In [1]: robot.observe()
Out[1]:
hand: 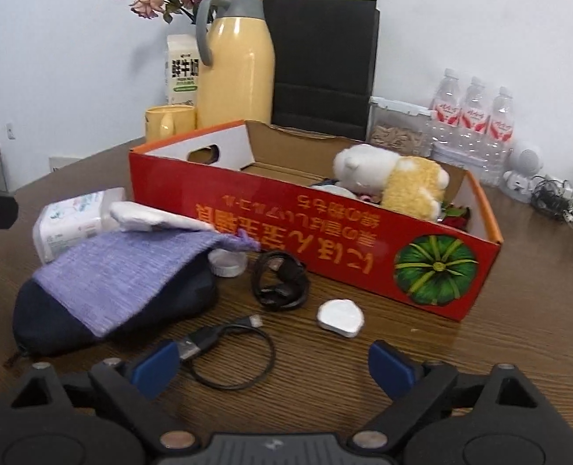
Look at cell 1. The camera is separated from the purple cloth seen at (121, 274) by 168 mm.
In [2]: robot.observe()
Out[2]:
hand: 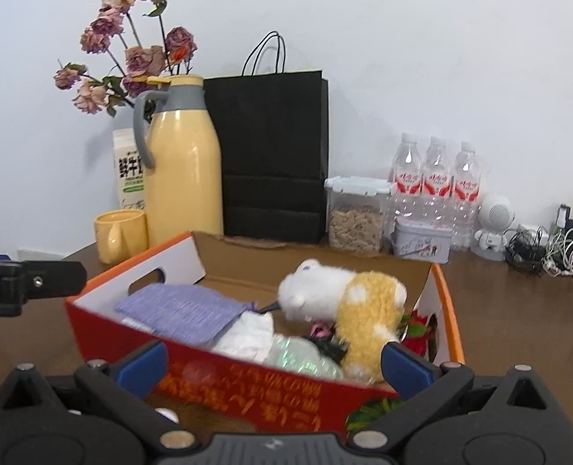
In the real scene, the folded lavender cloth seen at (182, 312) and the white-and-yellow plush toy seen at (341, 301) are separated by 144 mm, point to point.
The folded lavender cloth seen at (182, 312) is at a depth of 283 mm.
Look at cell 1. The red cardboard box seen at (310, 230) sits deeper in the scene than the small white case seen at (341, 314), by 39 mm.
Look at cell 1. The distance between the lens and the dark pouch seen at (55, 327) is 147 mm.
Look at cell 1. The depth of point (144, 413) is 59 mm.
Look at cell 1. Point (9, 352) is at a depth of 148 mm.
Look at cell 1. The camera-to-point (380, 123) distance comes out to 589 mm.
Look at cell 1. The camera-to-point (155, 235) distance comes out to 202 mm.
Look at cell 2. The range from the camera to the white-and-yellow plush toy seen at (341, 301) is 285 mm.
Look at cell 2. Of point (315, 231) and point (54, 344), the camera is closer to point (54, 344).
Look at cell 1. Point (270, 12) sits 582 mm from the camera.
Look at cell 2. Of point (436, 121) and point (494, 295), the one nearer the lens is point (494, 295).
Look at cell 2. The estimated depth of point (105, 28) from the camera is 455 mm.
